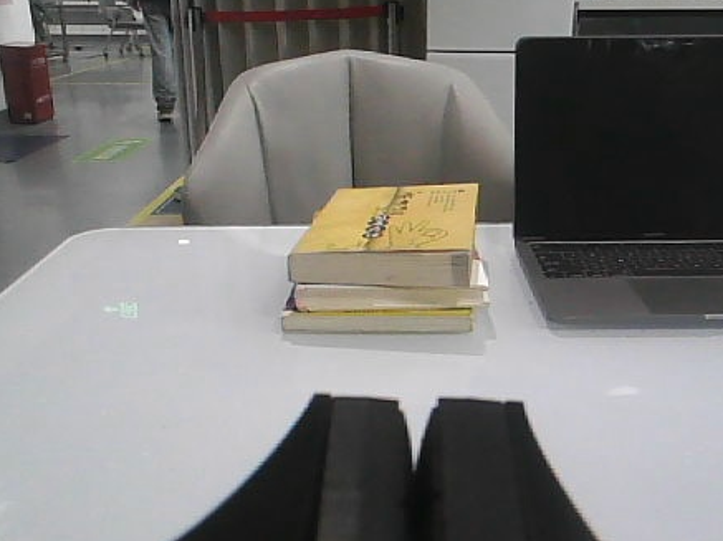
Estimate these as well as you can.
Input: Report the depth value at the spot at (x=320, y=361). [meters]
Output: Roughly 0.599 m from the viewpoint.
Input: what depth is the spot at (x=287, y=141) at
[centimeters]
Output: The spot at (x=287, y=141) sits about 115.6 cm away.
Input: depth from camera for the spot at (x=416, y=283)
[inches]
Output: The spot at (x=416, y=283) sits about 24.9 in away.
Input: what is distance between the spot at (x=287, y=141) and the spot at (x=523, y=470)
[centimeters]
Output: Looks like 108.7 cm.
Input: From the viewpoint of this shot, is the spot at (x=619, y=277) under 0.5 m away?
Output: No.
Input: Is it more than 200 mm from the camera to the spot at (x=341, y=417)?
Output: No.
